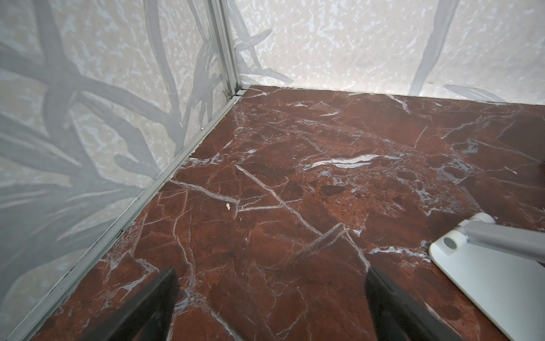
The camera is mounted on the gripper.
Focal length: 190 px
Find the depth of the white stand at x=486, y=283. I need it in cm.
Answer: 13.9 cm
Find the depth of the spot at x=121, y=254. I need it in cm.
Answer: 19.2 cm
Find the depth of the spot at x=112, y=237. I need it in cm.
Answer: 21.1 cm
